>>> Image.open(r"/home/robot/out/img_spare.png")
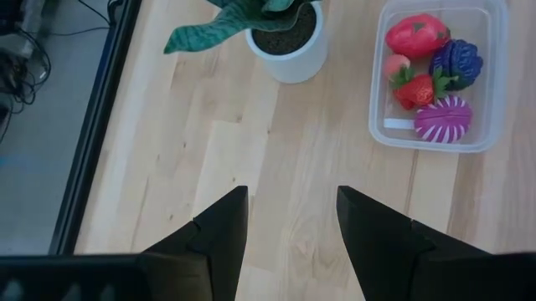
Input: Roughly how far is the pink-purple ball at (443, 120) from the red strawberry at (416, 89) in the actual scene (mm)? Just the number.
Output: 43
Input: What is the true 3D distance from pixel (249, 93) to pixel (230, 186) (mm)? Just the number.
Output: 140
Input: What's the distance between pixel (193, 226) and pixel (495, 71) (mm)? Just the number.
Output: 363
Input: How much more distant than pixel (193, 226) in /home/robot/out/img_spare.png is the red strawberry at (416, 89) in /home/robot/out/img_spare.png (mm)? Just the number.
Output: 221
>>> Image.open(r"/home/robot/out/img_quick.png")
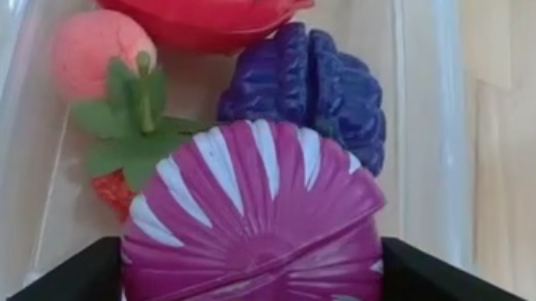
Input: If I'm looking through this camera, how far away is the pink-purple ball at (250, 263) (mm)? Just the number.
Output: 92
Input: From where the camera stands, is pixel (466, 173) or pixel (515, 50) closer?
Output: pixel (466, 173)
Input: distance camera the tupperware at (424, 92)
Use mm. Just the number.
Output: 227
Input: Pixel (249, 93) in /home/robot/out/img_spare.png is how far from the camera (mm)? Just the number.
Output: 406
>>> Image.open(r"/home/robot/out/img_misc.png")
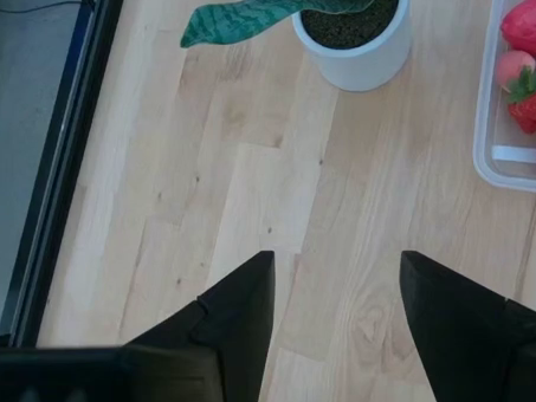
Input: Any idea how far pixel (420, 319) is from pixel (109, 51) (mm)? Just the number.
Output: 511
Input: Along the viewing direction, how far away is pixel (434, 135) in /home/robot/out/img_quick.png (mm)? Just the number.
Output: 222
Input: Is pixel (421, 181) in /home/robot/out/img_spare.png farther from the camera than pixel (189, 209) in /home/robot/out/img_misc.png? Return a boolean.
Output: false
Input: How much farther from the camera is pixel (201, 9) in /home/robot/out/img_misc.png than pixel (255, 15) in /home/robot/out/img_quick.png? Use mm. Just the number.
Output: 42
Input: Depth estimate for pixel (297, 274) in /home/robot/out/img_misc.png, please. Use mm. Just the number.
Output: 372
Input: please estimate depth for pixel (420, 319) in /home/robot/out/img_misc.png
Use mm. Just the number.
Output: 88
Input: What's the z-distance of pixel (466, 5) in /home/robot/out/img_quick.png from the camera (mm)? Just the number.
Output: 258
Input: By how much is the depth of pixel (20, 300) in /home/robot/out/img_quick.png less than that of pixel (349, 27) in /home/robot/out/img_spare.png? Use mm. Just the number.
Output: 305
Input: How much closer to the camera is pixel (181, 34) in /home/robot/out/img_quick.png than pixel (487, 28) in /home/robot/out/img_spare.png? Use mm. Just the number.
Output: 170
